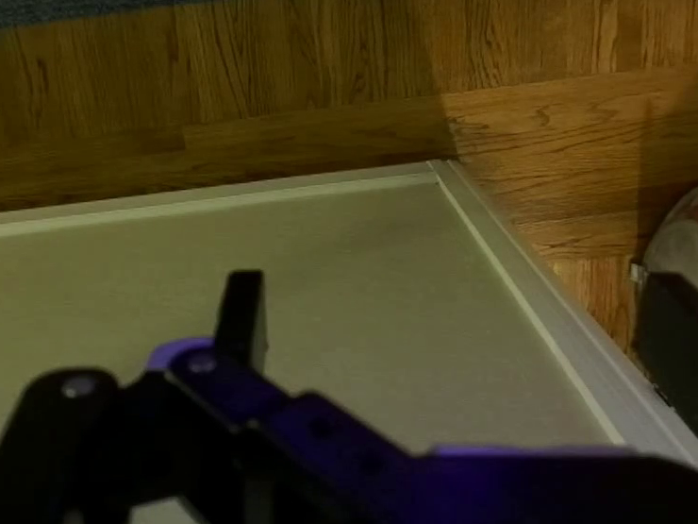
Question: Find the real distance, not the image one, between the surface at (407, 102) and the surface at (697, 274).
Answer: Approximately 2 feet.

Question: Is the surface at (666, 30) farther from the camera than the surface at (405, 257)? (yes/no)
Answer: Yes.

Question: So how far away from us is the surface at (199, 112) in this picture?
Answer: Approximately 5 feet.

